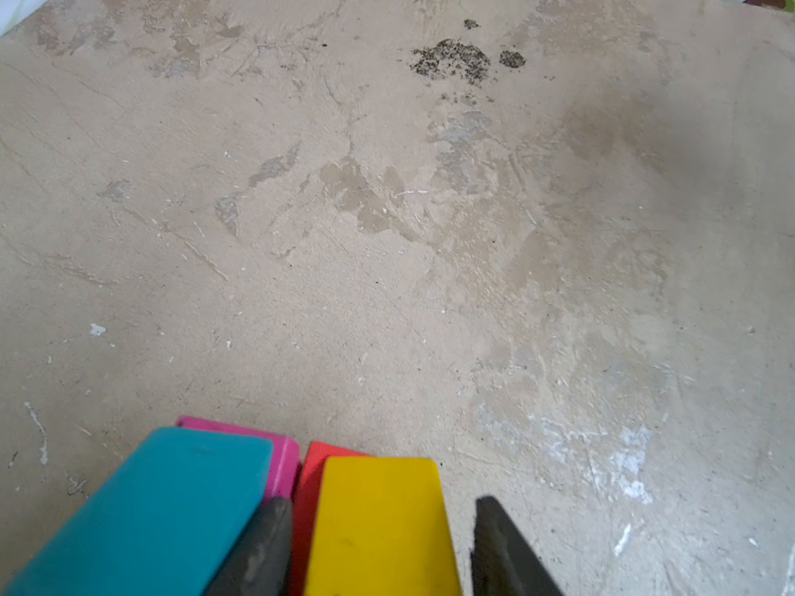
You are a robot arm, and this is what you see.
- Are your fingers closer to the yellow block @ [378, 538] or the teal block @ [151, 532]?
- the yellow block
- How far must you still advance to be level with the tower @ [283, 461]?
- 1.1 cm
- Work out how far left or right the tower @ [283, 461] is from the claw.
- left: 2.1 cm
